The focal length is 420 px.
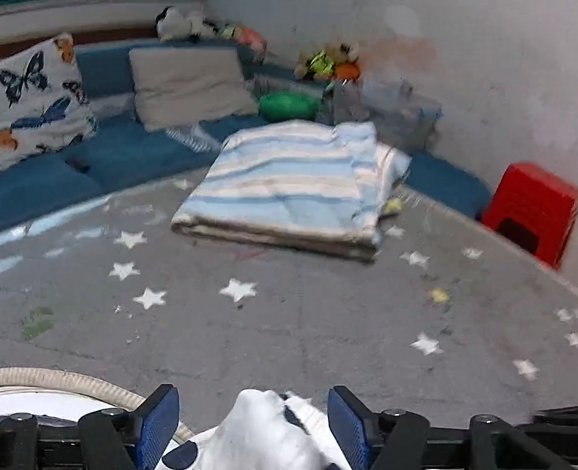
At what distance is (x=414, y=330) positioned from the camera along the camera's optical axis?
0.311m

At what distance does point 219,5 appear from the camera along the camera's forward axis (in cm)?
249.1

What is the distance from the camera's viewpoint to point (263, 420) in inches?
6.58

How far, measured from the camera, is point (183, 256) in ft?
1.158

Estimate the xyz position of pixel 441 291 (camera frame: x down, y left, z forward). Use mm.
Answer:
(48, -139, 361)

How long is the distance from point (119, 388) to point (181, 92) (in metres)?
1.821

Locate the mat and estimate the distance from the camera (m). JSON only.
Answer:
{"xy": [307, 319], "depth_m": 0.305}

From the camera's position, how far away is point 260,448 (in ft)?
0.520

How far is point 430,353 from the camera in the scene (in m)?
0.291

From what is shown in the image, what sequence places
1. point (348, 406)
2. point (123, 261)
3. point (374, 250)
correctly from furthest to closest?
point (374, 250)
point (123, 261)
point (348, 406)

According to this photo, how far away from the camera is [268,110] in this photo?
1.874 metres

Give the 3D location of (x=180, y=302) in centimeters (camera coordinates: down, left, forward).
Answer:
(4.9, 8.0, 30.1)

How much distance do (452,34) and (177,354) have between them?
1801 mm

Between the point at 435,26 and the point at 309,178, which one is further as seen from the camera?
the point at 435,26

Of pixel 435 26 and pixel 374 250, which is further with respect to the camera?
pixel 435 26

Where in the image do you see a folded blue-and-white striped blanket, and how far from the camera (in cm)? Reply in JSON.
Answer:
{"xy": [290, 184], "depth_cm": 40.2}

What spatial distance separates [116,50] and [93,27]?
0.630m

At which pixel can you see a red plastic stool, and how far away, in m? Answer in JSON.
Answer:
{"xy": [535, 210], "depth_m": 1.259}

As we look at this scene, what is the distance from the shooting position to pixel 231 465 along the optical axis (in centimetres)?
15.9

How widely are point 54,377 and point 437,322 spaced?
0.288 m
